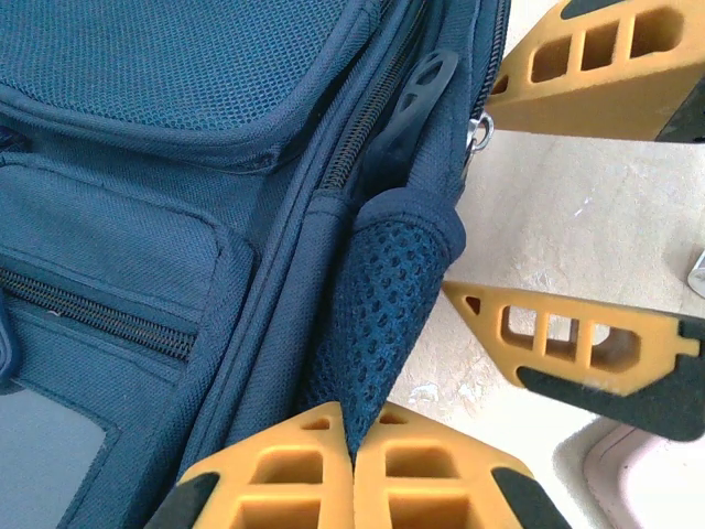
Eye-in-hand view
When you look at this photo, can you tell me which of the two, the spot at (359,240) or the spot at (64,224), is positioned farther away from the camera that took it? The spot at (64,224)
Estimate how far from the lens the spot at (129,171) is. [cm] 15.2 centimetres
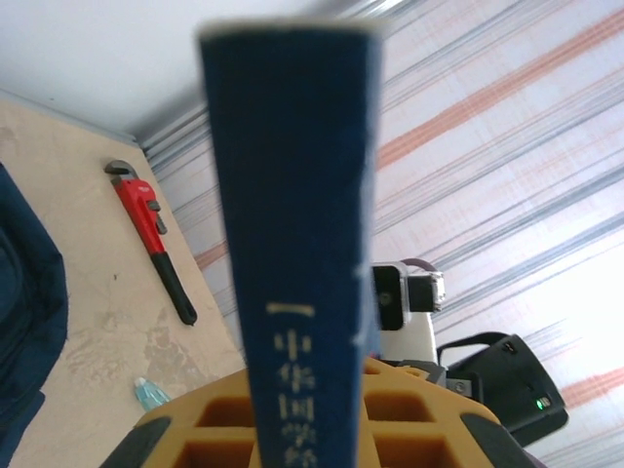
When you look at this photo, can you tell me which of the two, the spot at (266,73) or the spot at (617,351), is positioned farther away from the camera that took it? The spot at (617,351)
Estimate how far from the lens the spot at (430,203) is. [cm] 69.4 centimetres
